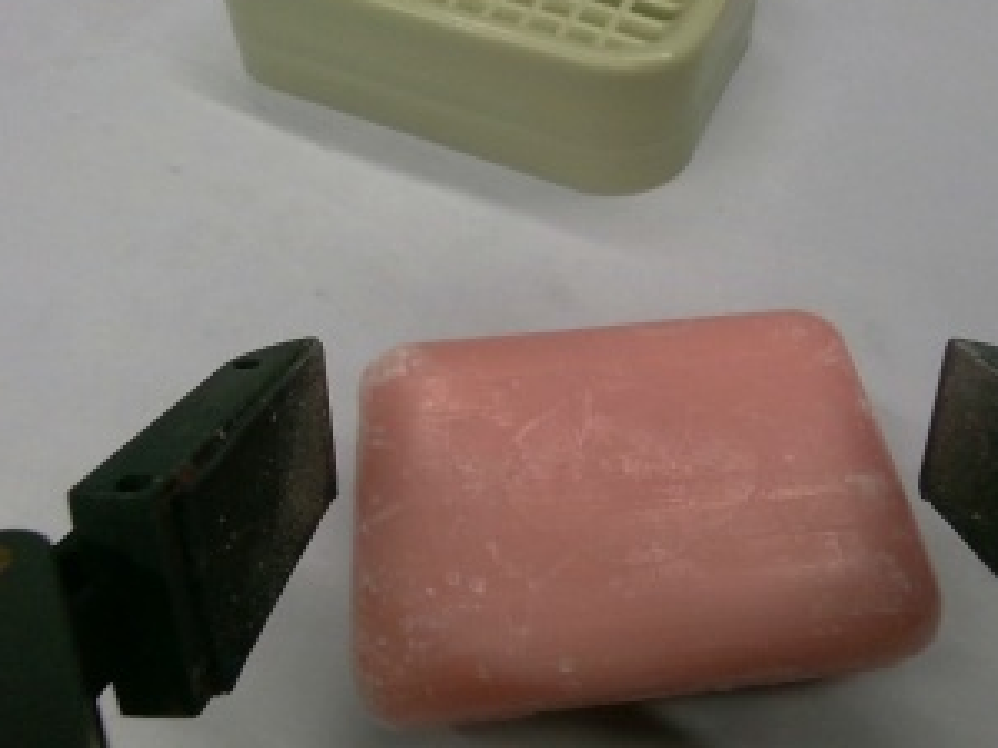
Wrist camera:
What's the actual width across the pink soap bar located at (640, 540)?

51 millimeters.

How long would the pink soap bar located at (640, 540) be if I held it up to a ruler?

73 millimeters.

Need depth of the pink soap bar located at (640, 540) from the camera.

94 millimeters.

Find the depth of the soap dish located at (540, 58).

143 millimeters.

